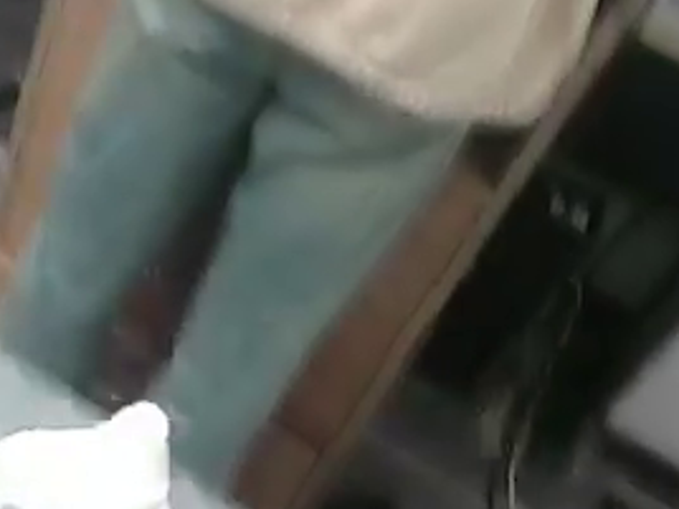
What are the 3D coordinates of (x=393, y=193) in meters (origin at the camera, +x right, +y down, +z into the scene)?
(0.040, -0.045, 0.896)

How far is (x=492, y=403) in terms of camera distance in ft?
5.785

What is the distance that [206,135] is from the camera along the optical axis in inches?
36.07

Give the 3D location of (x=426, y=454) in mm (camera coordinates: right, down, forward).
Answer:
(122, 280, 1636)

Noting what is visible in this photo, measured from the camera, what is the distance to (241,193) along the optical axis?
93.6 cm

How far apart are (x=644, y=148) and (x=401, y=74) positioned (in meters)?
0.773

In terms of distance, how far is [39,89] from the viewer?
50.34 inches

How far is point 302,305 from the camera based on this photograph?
95.8 centimetres

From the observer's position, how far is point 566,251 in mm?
1601

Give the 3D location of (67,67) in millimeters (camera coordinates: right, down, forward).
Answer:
(-296, -207, 1249)

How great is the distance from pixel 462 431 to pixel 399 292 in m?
0.492

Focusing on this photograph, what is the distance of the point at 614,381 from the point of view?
1.694 meters

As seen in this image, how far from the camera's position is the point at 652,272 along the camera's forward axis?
1596 mm

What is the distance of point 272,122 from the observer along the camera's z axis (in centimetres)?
89.0

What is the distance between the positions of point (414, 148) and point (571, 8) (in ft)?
0.452
